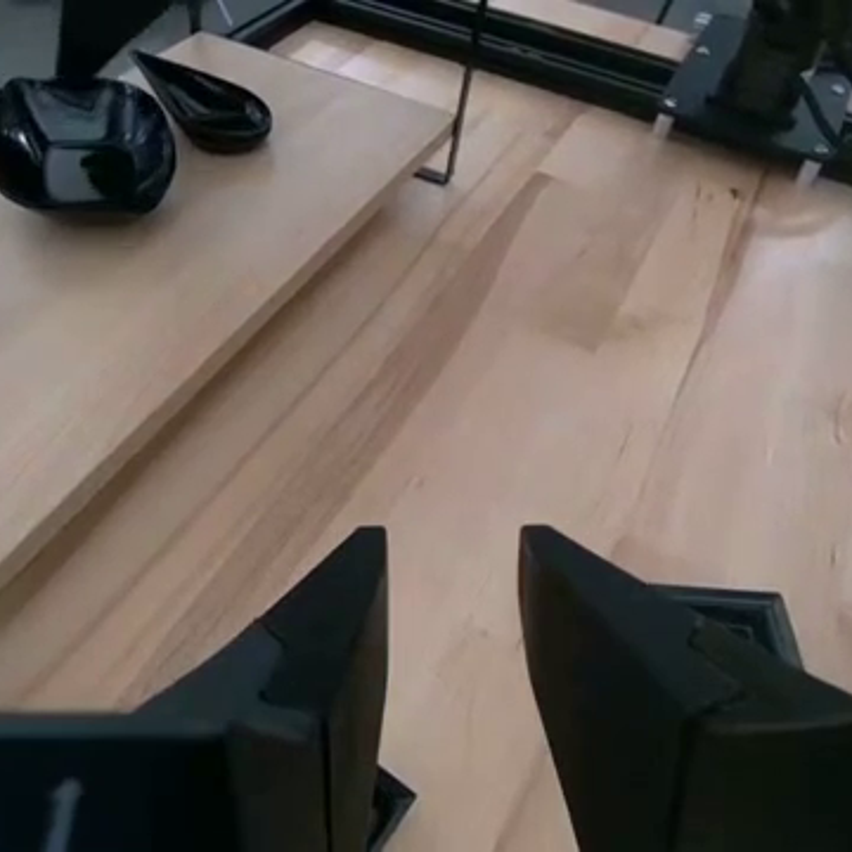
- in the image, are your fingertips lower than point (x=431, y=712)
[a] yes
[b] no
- [b] no
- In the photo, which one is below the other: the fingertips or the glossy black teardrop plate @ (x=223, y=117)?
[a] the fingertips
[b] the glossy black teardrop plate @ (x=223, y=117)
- [a] the fingertips
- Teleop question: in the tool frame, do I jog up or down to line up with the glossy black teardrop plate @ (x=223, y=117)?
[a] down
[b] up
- [b] up
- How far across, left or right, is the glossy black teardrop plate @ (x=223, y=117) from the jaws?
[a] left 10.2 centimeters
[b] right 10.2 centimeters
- [a] left 10.2 centimeters
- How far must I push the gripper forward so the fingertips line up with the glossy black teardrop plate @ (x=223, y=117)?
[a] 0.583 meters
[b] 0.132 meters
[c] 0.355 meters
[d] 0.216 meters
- [c] 0.355 meters
